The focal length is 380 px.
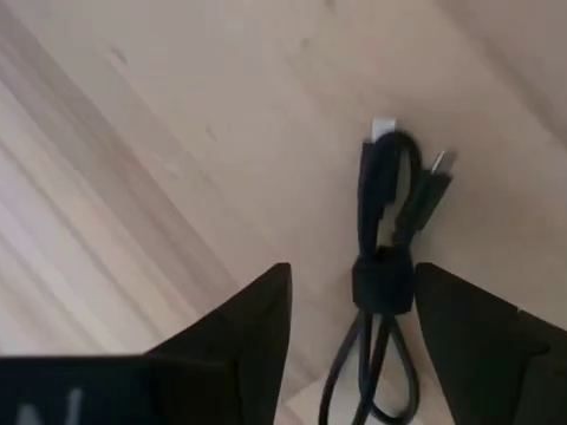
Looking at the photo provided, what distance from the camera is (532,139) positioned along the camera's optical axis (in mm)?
102

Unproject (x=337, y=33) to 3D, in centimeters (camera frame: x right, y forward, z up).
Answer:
(1.7, 11.8, 5.6)

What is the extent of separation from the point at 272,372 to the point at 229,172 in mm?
80

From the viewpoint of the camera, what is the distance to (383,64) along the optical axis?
115 millimetres

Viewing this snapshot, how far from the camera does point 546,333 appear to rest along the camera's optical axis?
0.060 m

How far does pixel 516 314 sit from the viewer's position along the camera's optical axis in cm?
6.7

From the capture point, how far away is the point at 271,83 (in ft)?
0.426

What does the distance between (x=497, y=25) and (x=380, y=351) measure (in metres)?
0.106

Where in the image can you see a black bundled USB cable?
[384,224]

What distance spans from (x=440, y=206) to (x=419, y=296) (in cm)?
3.3

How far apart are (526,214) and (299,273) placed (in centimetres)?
7.7

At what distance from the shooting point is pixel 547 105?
9.9cm

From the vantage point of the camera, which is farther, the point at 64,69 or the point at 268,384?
the point at 64,69

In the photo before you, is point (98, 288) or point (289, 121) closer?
point (289, 121)

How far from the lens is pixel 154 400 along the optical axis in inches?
1.45

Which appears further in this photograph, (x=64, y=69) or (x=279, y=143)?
(x=64, y=69)

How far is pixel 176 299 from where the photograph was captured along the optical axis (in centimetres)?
16.3

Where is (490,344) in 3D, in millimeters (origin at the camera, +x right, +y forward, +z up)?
(37, 64, -23)
